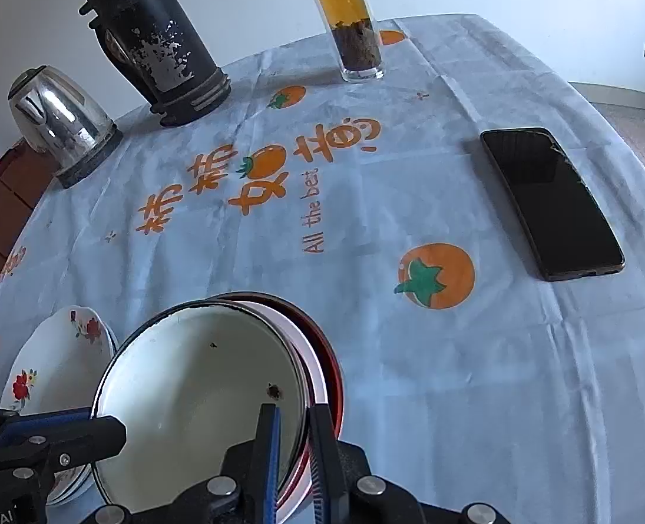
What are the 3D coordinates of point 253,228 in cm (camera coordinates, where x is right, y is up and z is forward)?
(-6.0, 3.0, 31.3)

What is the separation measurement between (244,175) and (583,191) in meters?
0.321

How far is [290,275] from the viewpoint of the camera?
270 mm

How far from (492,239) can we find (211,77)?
463mm

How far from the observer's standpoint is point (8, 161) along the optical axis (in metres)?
1.626

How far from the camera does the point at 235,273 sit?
287 mm

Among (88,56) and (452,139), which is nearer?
(452,139)

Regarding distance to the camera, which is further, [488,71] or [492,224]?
[488,71]

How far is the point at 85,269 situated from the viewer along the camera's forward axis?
0.369 m

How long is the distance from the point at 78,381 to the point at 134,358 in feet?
0.514

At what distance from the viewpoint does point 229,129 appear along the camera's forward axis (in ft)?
1.469

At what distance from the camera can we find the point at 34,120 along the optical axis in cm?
45.0

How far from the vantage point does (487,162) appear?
28.8 centimetres

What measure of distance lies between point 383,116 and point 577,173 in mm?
205

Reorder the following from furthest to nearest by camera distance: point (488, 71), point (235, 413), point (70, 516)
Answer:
point (488, 71) > point (70, 516) > point (235, 413)

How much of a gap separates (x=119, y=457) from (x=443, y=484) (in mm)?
166

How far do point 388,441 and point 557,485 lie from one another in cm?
10.4

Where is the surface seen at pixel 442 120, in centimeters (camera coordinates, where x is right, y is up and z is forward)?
(12.3, 14.7, 33.7)

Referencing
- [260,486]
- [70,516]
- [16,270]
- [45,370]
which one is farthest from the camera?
[16,270]

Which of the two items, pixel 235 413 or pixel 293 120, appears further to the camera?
pixel 293 120

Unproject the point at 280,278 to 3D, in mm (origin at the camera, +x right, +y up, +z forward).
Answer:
(-31, -13, 271)

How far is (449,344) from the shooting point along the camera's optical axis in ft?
0.672

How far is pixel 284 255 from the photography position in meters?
0.284
